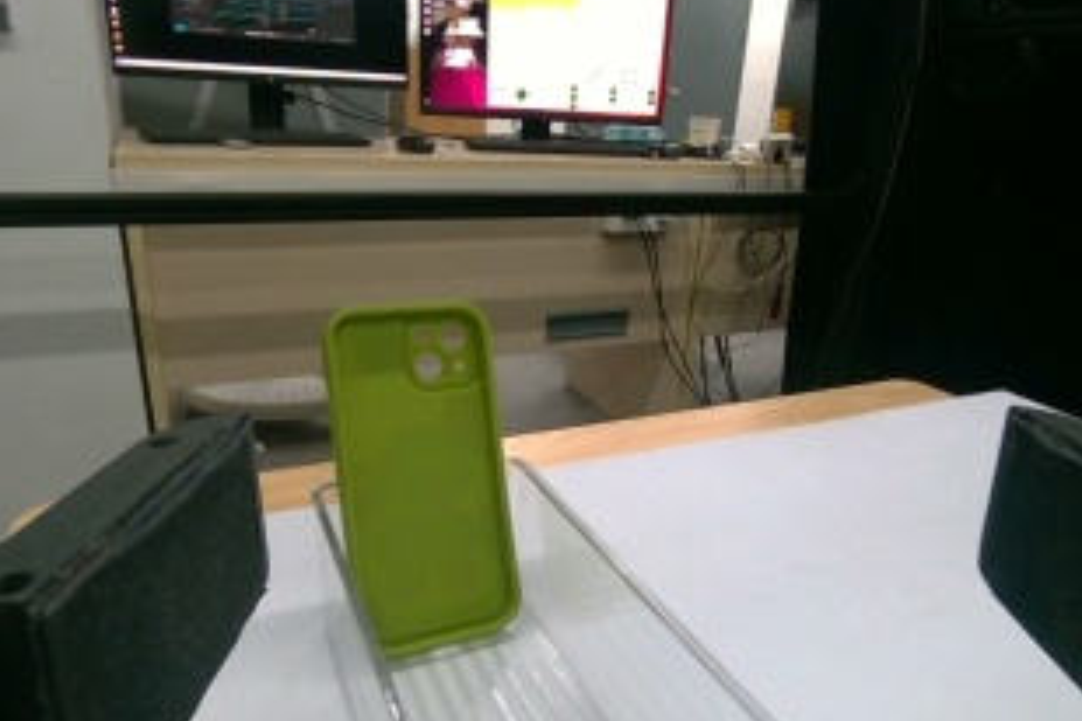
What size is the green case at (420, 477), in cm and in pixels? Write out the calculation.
Real size ≈ 15.3 cm
Opposite edges: (400, 306), (441, 643)
Size in pixels = √((441 - 400)² + (643 - 306)²) = 339 px
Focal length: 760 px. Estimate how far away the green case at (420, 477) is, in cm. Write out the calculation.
Distance from the camera = focal length × real size / size in pixels = 760 × 15.3 / 339 = 34.3 cm
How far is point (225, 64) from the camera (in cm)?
160.5
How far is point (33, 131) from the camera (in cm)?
115.9
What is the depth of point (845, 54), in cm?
145.5
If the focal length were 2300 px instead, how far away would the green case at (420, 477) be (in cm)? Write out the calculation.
Distance from the camera = focal length × real size / size in pixels = 2300 × 15.3 / 339 = 103.8 cm
